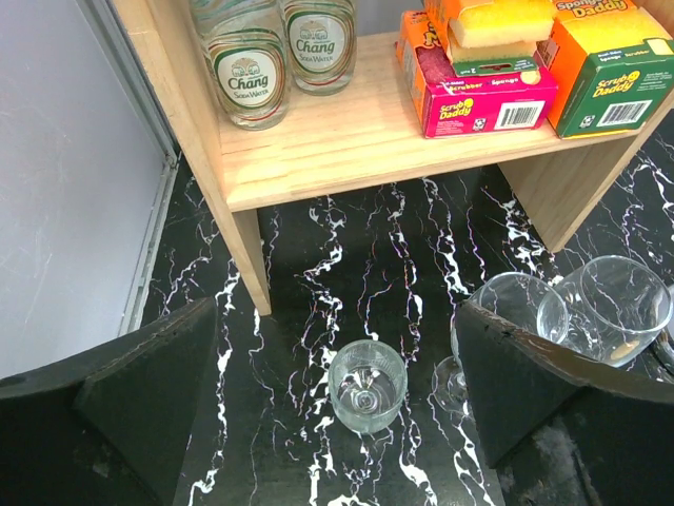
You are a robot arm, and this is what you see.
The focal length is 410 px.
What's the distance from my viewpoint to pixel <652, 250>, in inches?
approx. 21.1 inches
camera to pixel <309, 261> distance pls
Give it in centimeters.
approx. 54.6 centimeters
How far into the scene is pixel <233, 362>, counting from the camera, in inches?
approx. 18.8 inches
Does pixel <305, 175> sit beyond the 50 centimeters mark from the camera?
no
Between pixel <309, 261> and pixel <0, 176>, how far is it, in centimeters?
approx. 33.0 centimeters
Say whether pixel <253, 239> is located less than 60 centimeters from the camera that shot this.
yes
